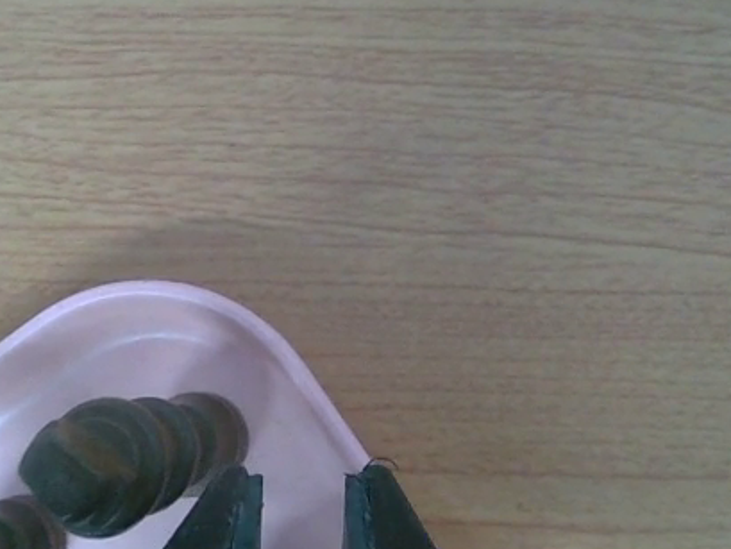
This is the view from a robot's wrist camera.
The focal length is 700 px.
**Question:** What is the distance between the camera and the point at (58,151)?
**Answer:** 5.5 inches

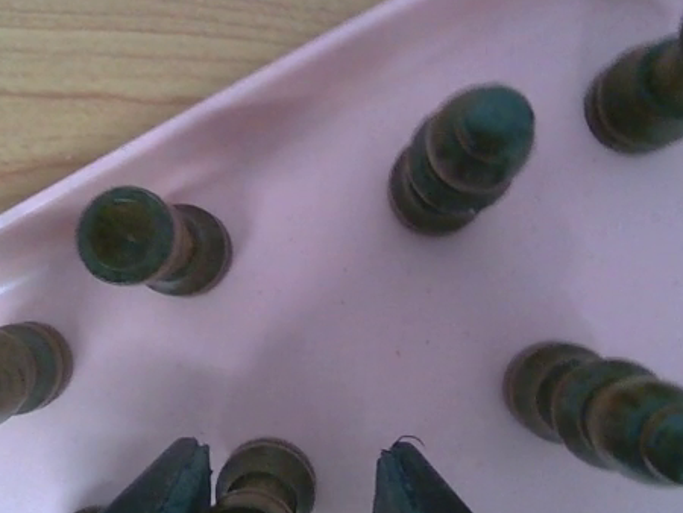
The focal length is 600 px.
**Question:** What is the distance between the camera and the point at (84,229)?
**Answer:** 3.0 inches

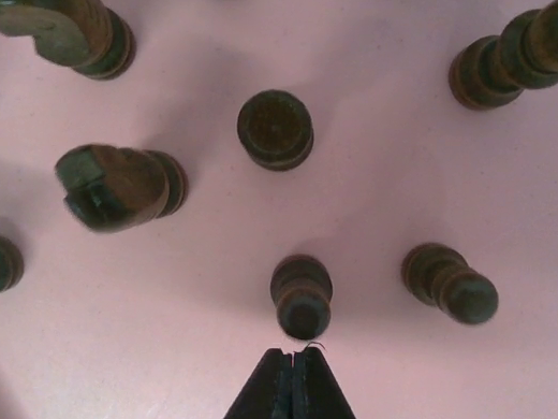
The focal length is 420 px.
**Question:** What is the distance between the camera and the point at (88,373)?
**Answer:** 4.5 inches

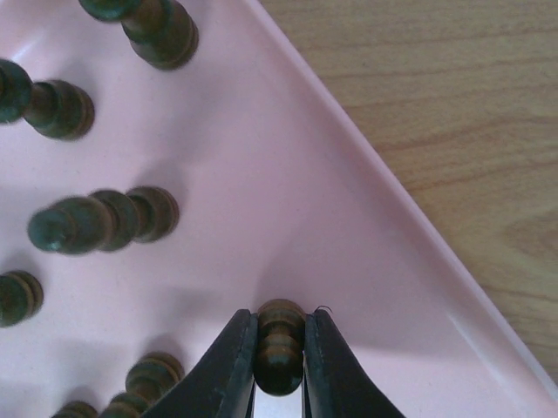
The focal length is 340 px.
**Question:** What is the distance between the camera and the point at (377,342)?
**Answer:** 3.9 inches

